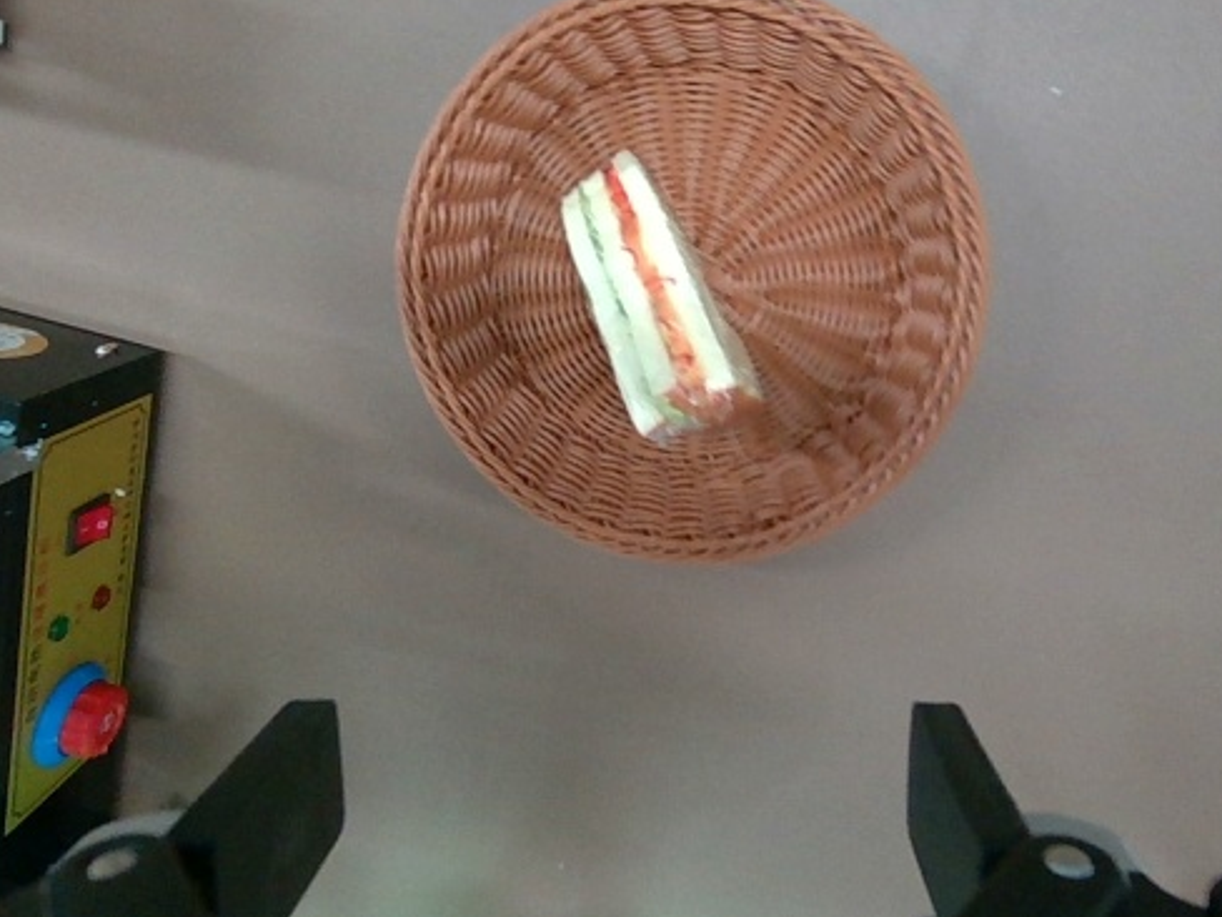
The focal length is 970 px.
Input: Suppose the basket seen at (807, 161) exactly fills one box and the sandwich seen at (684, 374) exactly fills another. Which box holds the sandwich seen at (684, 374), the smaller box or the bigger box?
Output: the smaller box
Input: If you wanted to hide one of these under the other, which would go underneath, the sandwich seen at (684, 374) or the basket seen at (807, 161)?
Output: the sandwich
